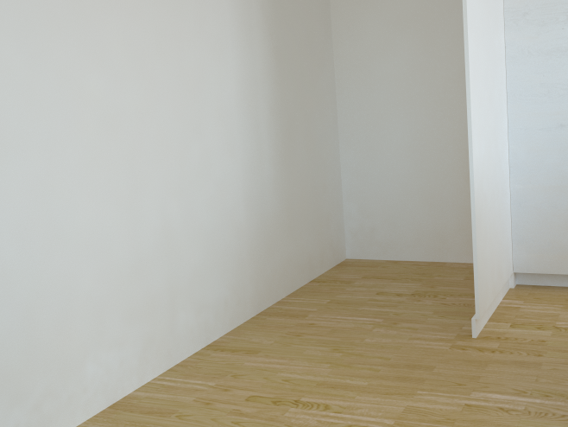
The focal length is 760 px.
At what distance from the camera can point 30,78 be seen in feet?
9.69

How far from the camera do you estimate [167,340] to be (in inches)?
149

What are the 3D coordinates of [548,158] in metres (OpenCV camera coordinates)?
(1.57, -0.33, 4.48)

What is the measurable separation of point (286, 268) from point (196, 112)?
1.37m

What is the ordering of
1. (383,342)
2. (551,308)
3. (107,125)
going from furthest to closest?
(551,308) > (383,342) > (107,125)

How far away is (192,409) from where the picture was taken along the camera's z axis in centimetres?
329

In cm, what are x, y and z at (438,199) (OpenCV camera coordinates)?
(111, -10, 544)

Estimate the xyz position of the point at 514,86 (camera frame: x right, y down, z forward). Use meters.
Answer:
(1.38, -0.76, 4.49)

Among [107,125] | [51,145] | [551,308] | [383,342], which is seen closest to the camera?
[51,145]

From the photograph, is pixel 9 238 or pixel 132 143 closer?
pixel 9 238

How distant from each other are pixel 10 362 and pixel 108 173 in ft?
2.96

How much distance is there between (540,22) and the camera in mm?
4358

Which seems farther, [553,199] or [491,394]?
[553,199]

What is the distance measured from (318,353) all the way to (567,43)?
2271 mm

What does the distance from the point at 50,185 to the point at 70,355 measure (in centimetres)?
70

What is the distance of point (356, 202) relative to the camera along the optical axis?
5736mm

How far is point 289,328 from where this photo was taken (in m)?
4.26

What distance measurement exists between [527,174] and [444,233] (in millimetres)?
1045

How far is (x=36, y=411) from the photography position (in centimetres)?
301

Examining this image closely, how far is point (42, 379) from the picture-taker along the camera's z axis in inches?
120

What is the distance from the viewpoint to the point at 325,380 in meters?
3.48

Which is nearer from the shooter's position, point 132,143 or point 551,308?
point 132,143

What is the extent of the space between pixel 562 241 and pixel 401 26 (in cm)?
189
